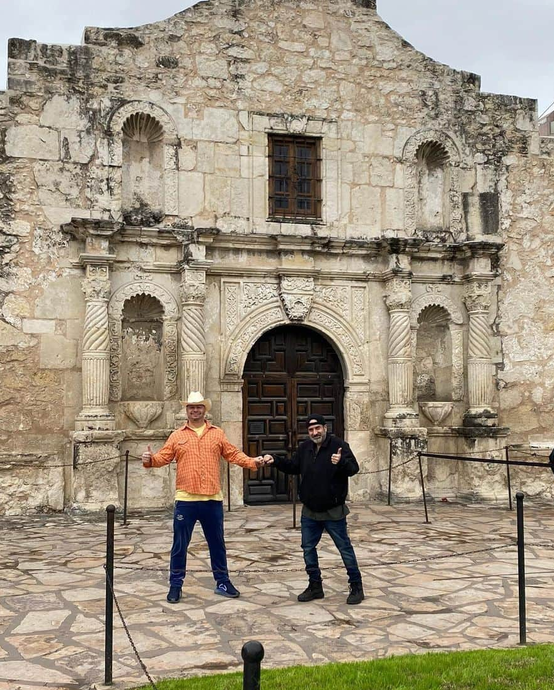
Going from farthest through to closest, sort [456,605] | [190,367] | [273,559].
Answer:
[190,367]
[273,559]
[456,605]

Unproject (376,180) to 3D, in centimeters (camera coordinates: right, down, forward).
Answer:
(158, -261, 1248)

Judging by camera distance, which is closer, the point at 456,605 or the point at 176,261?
the point at 456,605

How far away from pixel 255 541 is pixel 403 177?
6.59 metres

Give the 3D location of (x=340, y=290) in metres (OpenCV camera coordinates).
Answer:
(0.99, -0.84, 12.25)

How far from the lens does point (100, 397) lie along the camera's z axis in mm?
10639

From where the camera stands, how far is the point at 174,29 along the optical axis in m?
11.7

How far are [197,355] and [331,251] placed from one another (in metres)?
2.74

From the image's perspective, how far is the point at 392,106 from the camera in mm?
12677

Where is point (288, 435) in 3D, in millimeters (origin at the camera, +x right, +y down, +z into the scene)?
(171, 1372, 11806)

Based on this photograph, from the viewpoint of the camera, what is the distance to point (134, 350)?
1154 centimetres

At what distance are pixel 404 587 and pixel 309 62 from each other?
8601mm

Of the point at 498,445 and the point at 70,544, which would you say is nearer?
the point at 70,544

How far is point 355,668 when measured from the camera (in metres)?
4.51

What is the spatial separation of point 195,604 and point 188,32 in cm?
876

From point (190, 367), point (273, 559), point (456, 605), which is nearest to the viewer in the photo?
point (456, 605)

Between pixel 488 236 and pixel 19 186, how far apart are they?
24.0ft

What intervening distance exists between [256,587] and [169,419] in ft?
15.8

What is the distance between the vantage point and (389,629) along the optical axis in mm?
5460

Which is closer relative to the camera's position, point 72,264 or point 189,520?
point 189,520

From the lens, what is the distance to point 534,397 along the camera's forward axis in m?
13.0

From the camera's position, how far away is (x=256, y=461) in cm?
633

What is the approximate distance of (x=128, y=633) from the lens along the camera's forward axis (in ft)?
15.7
